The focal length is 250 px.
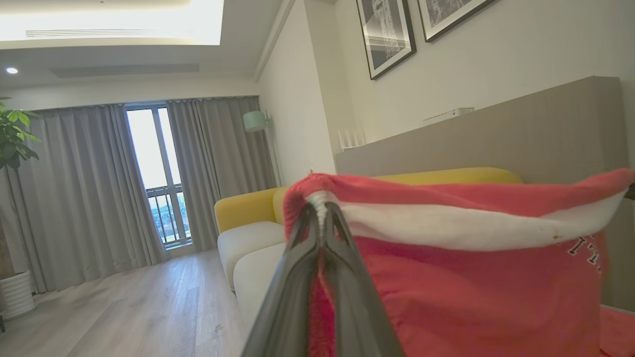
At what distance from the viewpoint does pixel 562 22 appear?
33.97 inches

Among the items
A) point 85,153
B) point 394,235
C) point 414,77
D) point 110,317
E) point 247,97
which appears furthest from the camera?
point 247,97

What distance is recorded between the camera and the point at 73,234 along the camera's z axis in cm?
270.9

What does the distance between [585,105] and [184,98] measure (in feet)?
12.204

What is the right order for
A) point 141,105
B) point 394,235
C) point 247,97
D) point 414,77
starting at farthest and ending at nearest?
point 247,97 → point 141,105 → point 414,77 → point 394,235

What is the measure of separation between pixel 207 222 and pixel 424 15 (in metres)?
3.207

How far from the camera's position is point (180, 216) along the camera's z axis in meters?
3.342

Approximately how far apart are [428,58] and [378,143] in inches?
21.33

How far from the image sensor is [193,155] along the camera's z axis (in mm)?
3332

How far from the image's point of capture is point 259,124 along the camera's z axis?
10.373 ft

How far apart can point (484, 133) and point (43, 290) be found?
4.202 meters

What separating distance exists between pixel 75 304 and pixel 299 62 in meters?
2.944

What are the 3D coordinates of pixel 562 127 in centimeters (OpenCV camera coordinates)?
(73.4, -15.3, 71.6)

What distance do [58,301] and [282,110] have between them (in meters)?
2.939

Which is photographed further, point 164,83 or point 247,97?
point 247,97

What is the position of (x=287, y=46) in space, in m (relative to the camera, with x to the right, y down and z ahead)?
(-0.299, -1.298, 2.492)

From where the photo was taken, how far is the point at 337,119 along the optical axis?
2.058m

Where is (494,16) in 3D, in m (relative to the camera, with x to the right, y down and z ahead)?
(0.773, -0.707, 1.069)

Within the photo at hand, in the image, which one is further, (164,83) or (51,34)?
(164,83)

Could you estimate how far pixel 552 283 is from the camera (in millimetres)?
143

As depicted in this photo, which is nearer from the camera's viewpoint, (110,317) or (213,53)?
(110,317)

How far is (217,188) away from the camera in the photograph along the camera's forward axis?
341.3cm

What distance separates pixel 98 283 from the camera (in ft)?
8.401
